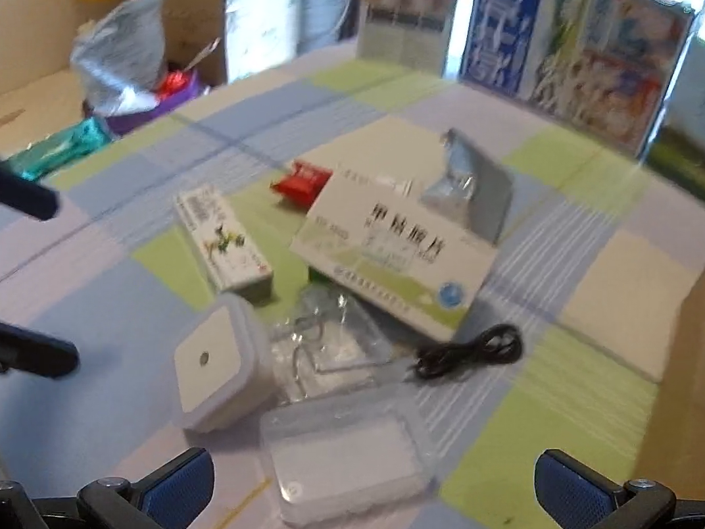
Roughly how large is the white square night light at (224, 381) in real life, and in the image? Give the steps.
Physical size ≈ 6.9 cm
Edges: (214, 303), (230, 425)
Size in the image = sqrt((230 - 214)^2 + (425 - 303)^2) = 123 px
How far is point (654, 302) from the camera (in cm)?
38.6
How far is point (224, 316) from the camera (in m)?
0.27
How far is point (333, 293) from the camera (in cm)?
31.4
